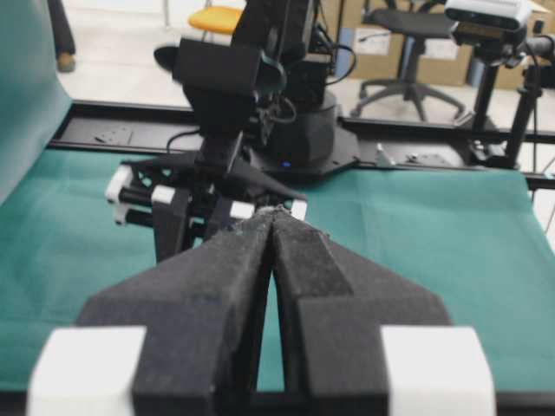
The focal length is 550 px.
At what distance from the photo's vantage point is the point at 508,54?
0.62 meters

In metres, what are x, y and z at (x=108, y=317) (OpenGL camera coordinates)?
(-0.017, -0.012, -0.060)

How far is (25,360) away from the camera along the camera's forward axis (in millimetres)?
455

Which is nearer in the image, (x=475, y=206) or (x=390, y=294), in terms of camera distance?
(x=390, y=294)

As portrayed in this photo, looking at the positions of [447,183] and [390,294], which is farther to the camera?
[447,183]

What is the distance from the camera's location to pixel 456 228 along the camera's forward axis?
2.123ft

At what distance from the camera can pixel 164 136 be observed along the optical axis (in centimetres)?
81.1

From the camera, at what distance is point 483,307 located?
539 millimetres

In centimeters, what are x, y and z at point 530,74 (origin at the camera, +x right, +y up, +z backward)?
(34.9, 17.2, -72.9)

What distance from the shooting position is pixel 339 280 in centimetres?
7.2

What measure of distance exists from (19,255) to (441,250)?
0.45m

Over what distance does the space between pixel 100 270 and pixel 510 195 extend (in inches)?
19.93

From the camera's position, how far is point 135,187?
41.7 cm

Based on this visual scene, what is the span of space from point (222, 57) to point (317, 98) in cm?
35.5

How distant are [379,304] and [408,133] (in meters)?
0.84

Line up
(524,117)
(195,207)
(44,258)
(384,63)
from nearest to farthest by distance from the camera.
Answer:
(195,207) → (44,258) → (524,117) → (384,63)

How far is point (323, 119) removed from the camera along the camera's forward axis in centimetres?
71.2

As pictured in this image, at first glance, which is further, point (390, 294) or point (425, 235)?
point (425, 235)

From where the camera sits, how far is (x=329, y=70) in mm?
692

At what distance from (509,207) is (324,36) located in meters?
0.31

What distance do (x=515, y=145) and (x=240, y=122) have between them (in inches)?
21.35

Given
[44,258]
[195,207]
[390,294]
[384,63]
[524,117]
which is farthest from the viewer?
[384,63]

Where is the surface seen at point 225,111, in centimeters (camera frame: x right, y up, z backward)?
(-2.9, 6.4, -38.1)
